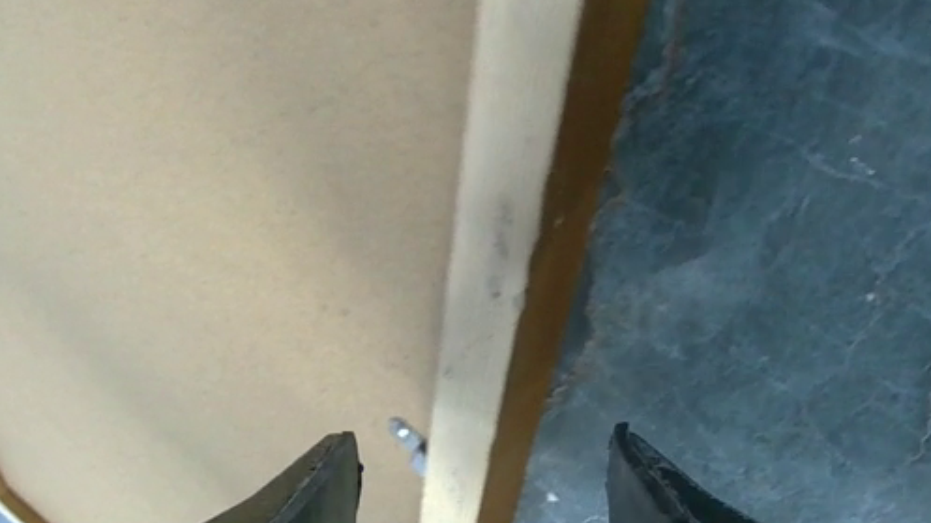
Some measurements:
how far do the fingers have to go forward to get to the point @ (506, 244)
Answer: 0.022 meters in the pointing direction.
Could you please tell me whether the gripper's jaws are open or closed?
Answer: The gripper's jaws are open, with a wide gap between them.
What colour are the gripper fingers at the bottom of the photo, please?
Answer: Dark grey or black.
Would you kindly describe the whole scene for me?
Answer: The camera looks down past two gripper fingers at a flat tan surface bordered by a pale strip with a brown side. A small shiny object lies on the tan surface near the strip. Beyond the strip is a mottled, scuffed surface with light marks and specks.
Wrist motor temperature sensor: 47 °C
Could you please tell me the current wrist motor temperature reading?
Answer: The wrist motor temperature reading is 47 °C.
